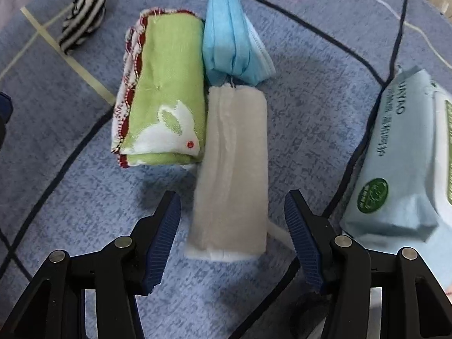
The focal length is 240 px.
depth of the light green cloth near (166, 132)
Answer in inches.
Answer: I'd say 4.8 inches.
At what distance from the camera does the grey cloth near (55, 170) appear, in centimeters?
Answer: Its depth is about 13.8 centimeters.
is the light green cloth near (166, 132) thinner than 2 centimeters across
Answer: No
